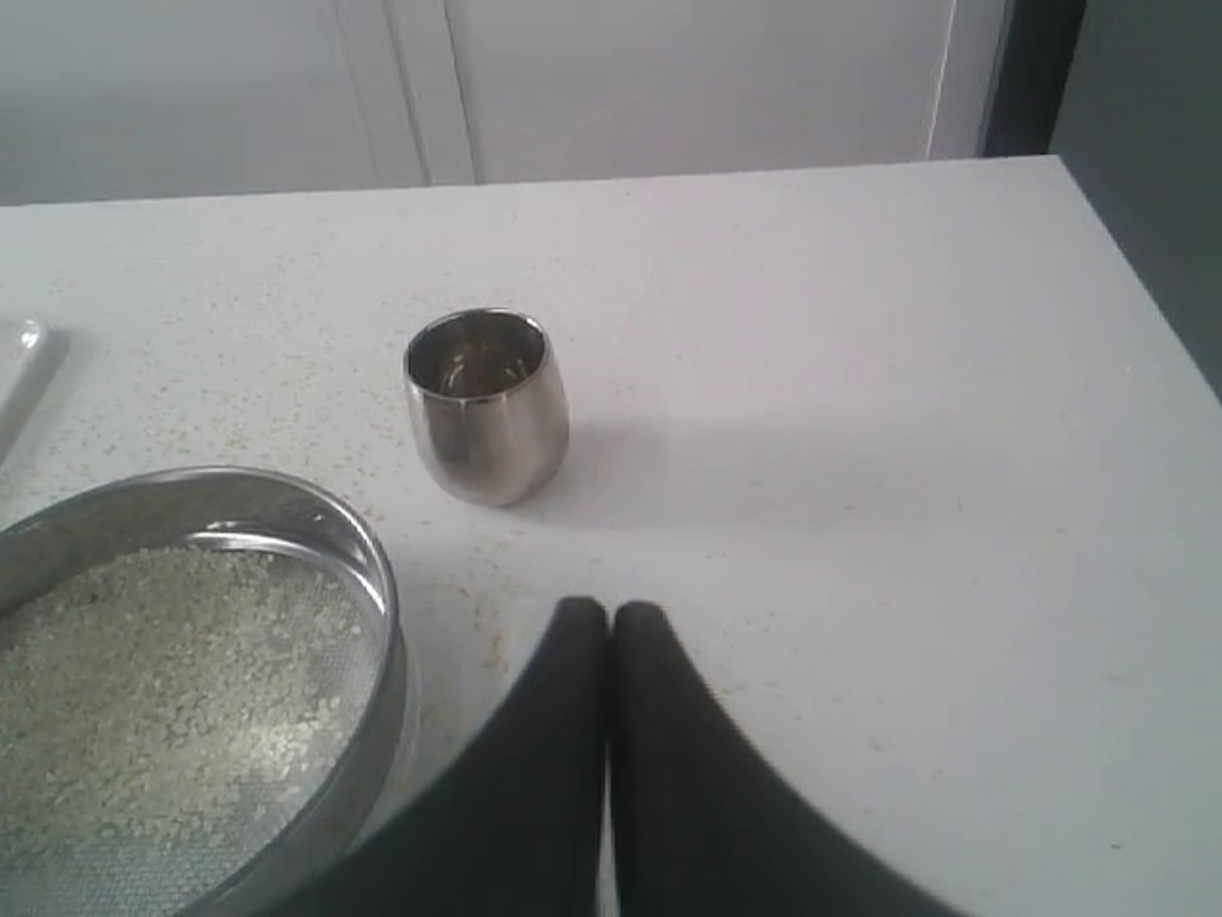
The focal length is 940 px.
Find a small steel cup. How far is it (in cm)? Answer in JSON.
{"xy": [482, 421], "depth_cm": 40.7}
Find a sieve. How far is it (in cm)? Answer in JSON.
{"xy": [302, 535], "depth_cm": 43.4}
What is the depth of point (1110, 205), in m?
0.790
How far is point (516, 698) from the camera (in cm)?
9.1
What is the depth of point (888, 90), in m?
1.001
